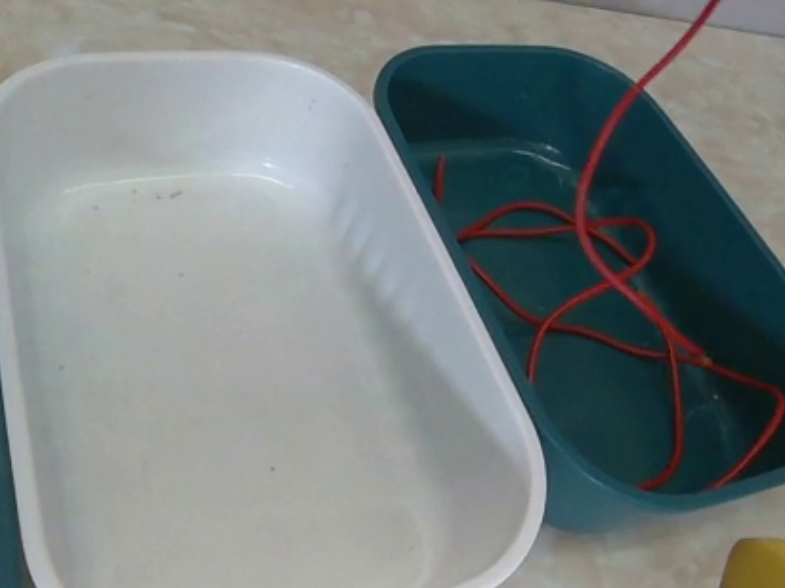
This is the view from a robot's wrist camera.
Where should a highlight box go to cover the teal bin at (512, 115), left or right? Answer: right
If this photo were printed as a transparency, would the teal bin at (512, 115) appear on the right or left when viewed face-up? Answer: right
